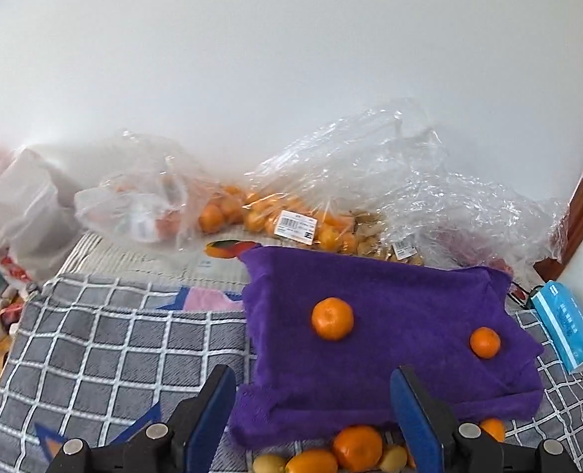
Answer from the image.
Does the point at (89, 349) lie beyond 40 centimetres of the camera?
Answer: no
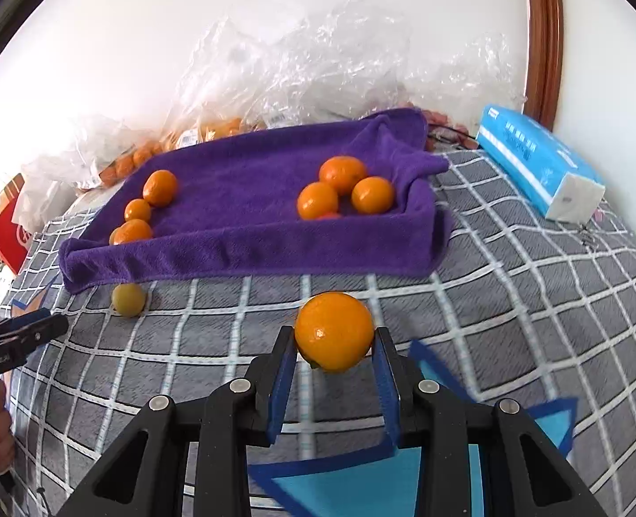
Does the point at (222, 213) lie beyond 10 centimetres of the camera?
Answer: yes
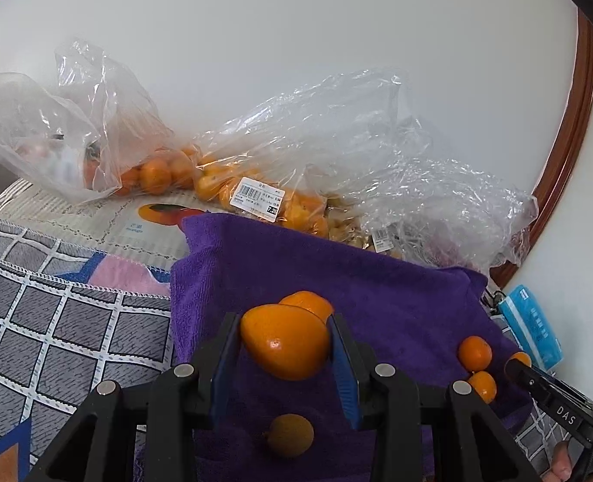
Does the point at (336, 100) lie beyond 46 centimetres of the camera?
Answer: no
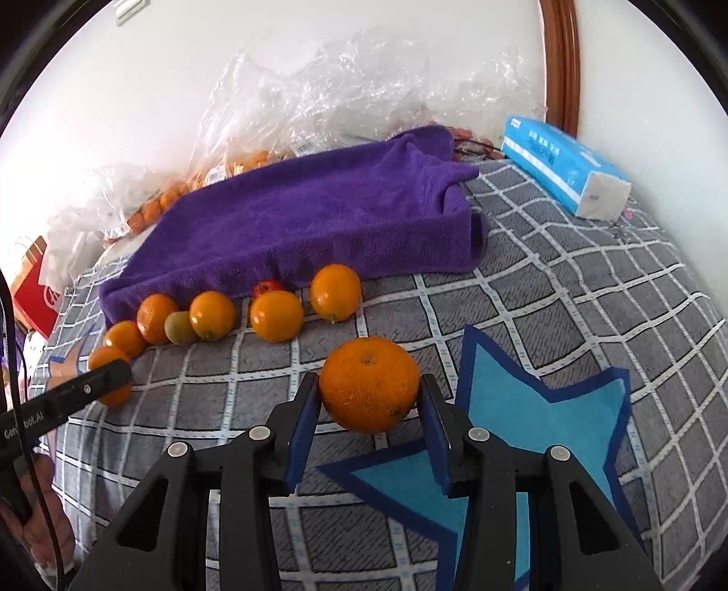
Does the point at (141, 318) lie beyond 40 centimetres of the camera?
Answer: no
